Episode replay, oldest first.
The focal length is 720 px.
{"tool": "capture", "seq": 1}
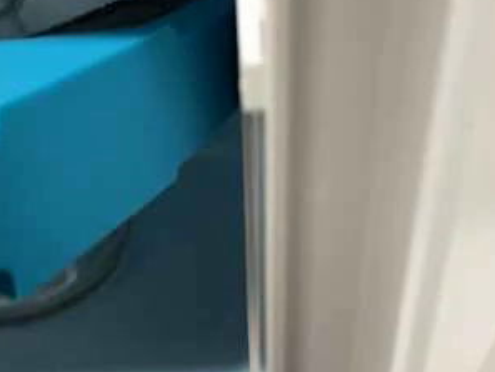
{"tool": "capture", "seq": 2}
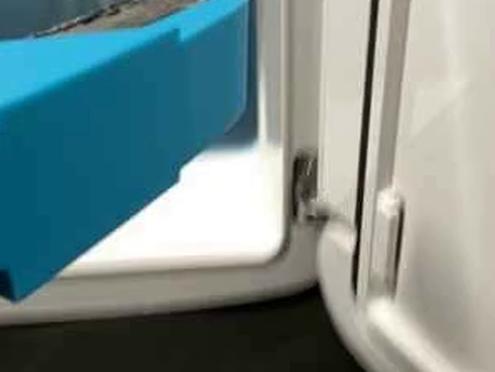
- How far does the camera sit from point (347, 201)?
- 276 mm
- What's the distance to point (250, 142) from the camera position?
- 386 mm
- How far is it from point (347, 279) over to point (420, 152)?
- 72 mm
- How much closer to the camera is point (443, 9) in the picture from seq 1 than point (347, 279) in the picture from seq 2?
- 227 mm
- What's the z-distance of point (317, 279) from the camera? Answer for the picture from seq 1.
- 91 mm
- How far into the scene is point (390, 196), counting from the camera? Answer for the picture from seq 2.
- 253 mm
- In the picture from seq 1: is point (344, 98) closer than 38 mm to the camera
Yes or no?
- No
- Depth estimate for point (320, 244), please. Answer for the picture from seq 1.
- 87 mm
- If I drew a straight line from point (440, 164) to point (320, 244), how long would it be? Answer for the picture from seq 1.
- 23 mm
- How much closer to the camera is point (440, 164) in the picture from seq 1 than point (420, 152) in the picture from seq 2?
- 168 mm
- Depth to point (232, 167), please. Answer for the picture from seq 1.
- 313 mm
